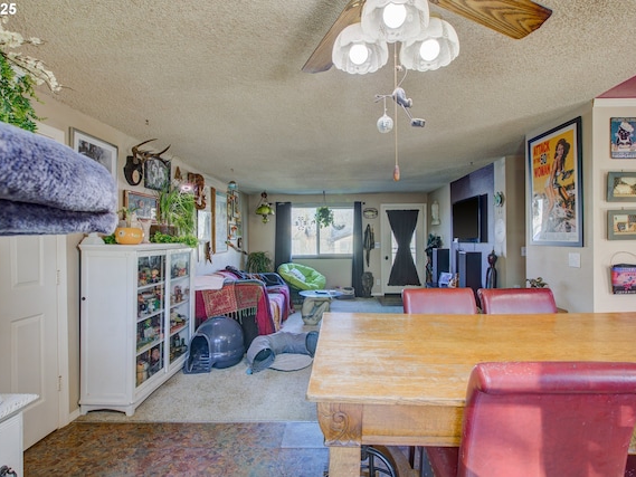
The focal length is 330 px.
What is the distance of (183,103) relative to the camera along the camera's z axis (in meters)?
2.21

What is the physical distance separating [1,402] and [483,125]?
3264mm

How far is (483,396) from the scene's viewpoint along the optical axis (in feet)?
2.53

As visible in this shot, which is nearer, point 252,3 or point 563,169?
point 252,3

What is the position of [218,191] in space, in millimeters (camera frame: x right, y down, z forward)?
(-1512, -715, 4978)

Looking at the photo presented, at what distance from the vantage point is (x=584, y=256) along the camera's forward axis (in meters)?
2.31

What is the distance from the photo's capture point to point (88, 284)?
2377mm

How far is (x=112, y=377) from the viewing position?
93.8 inches

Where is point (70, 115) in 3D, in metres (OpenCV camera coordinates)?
(-1.70, -0.85, 2.27)

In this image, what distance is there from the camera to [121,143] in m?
2.78

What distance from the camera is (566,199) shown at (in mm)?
2456

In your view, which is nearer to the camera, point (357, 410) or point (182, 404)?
point (357, 410)

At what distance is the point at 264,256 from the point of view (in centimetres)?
661

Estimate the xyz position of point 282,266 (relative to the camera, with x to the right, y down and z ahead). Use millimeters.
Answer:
(-689, 543, 6317)

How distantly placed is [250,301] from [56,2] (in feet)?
9.79

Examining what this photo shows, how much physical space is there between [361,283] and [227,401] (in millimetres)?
4616

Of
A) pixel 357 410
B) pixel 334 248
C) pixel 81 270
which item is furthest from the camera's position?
pixel 334 248

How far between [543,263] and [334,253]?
463 cm

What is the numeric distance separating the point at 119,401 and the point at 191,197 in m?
1.97

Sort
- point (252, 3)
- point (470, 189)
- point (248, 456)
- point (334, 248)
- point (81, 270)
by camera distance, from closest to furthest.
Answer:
point (252, 3) < point (248, 456) < point (81, 270) < point (470, 189) < point (334, 248)

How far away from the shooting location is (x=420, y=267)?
6969mm

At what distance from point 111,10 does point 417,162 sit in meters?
3.39

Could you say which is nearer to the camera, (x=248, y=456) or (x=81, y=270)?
(x=248, y=456)
